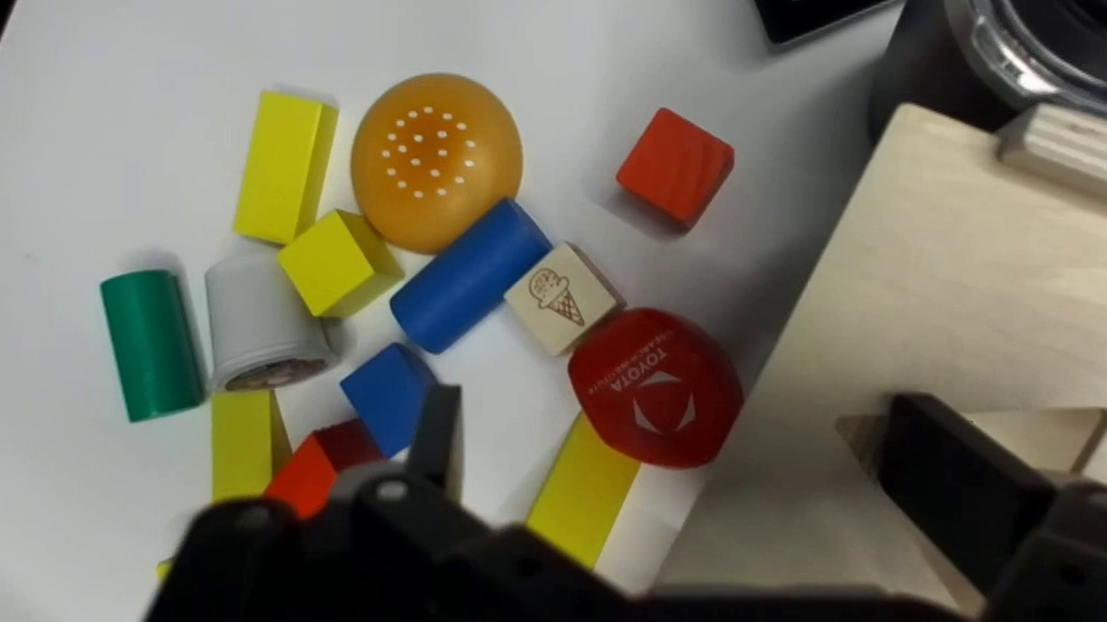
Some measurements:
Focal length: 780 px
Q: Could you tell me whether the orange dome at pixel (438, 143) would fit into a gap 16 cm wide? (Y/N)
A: Y
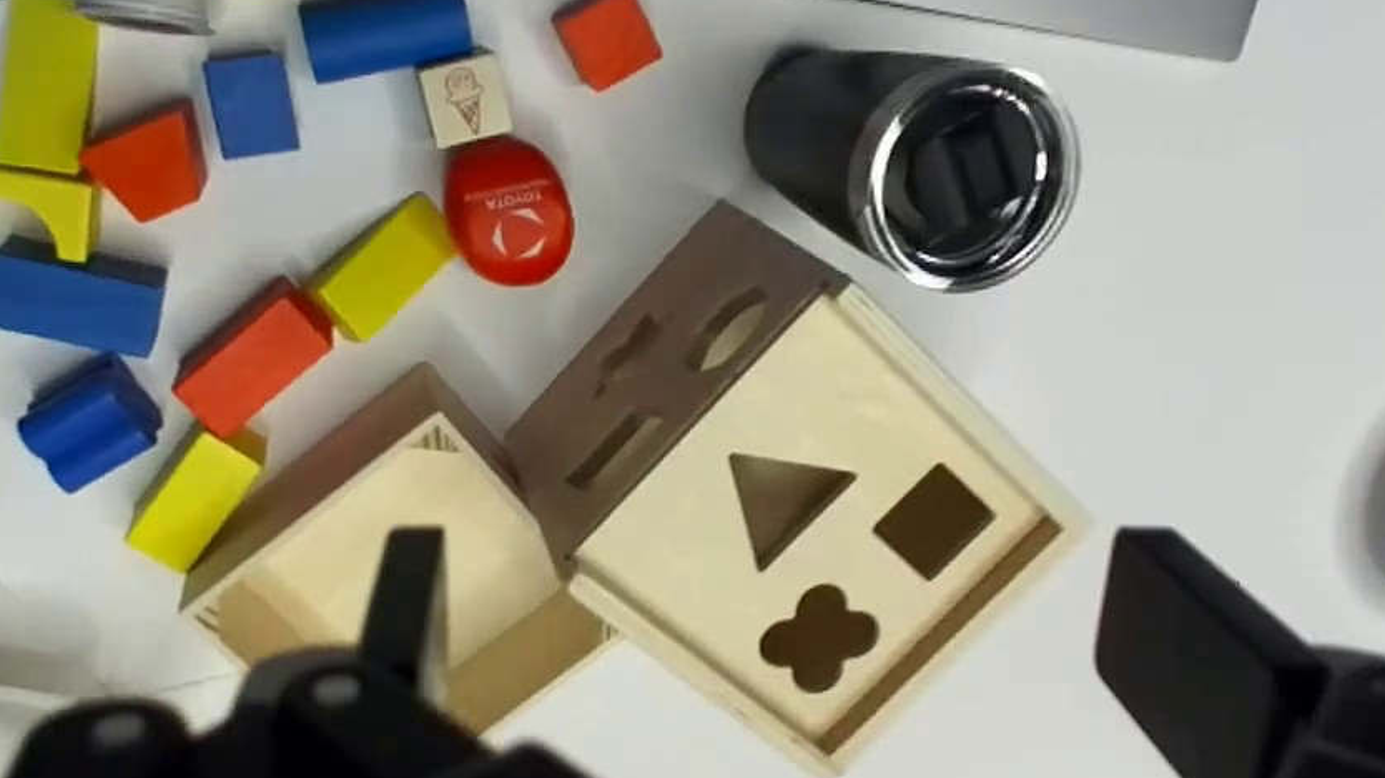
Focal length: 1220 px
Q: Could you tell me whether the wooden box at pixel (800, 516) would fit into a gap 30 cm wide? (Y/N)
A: Y
